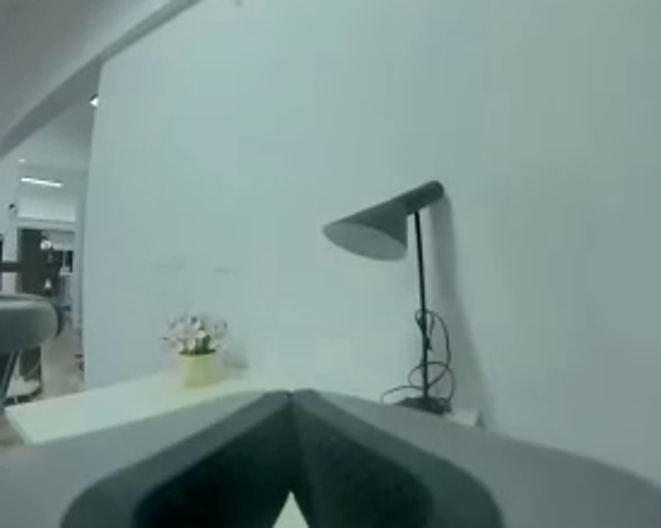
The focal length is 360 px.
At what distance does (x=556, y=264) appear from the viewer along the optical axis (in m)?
0.679

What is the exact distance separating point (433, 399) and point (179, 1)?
5.637 feet

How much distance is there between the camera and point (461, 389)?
2.529ft

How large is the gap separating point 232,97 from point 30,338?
3.763ft

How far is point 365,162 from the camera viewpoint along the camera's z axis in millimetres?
881

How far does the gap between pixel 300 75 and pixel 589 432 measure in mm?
1123

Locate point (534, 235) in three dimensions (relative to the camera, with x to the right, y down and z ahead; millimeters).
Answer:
(411, -50, 699)

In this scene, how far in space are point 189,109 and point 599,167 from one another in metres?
1.292

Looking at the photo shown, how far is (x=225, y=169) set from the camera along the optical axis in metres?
1.123

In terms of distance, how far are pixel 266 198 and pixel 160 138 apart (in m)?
0.658

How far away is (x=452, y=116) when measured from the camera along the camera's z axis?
2.536 feet

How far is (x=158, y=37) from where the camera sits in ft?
4.520

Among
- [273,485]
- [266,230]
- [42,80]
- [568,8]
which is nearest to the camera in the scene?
[273,485]

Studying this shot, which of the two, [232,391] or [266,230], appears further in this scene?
[266,230]

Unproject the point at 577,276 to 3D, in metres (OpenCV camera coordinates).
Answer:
(0.481, 0.034, 0.658)

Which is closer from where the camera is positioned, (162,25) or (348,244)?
(348,244)

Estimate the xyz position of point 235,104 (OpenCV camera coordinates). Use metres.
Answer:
(-0.313, -0.528, 1.110)

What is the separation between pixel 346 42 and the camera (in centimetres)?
90.0

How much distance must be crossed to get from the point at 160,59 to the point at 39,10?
2837 mm

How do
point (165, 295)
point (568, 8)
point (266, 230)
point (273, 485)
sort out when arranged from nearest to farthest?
1. point (273, 485)
2. point (568, 8)
3. point (266, 230)
4. point (165, 295)

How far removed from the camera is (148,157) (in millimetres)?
1359

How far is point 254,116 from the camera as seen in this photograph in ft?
3.497

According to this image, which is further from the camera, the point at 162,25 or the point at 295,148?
the point at 162,25
